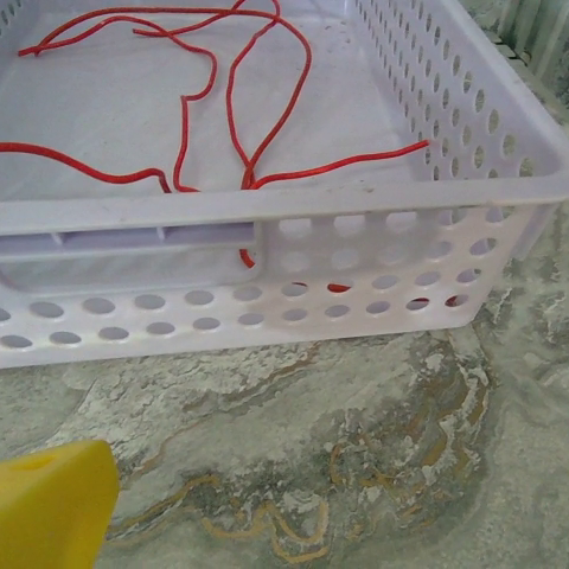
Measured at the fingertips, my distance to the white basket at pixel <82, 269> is 83 mm.
